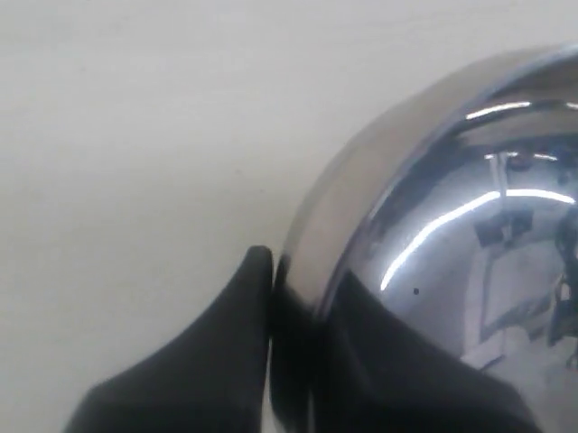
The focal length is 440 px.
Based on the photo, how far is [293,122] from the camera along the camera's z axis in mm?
180

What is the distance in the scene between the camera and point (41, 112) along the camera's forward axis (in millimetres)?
164

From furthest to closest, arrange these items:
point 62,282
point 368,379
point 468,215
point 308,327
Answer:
point 62,282 > point 468,215 > point 308,327 > point 368,379

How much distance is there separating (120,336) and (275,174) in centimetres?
8.6

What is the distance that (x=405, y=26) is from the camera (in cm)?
18.7

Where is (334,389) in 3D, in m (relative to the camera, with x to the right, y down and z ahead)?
(0.006, 0.026, 0.061)

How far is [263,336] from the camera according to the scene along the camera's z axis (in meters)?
0.080

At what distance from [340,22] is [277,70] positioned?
0.108ft

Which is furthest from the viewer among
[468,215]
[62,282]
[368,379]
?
[62,282]

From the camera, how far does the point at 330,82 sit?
182mm

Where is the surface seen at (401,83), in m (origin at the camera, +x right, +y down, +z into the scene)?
(0.048, -0.047, 0.187)

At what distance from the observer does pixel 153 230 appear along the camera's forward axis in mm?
171

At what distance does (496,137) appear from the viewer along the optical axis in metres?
0.141

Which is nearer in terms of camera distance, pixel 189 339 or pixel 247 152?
pixel 189 339

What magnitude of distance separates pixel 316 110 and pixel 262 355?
12.5cm

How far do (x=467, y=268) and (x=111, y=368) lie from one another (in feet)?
0.436

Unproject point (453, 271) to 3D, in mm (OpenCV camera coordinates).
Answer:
(51, 23, 138)

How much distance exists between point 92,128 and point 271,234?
0.258ft

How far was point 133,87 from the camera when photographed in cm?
16.9

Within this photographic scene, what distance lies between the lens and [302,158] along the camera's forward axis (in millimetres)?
180

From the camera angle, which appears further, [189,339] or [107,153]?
[107,153]

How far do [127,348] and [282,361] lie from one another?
9.3 centimetres
